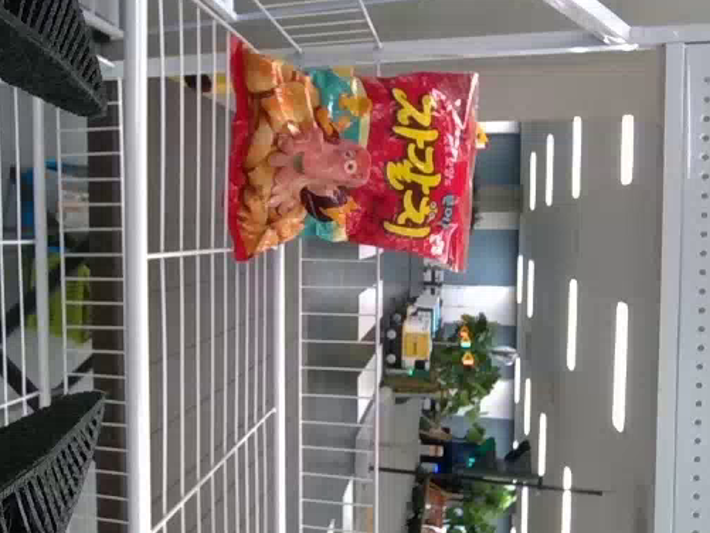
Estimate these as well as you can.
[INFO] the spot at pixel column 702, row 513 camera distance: 49.7 cm
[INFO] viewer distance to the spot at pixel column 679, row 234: 48.4 cm
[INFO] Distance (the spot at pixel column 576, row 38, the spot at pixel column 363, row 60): 18.8 cm
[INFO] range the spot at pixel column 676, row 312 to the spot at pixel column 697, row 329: 2.2 cm
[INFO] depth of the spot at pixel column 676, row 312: 48.9 cm
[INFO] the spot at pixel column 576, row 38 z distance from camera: 48.8 cm
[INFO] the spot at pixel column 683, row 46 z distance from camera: 47.4 cm
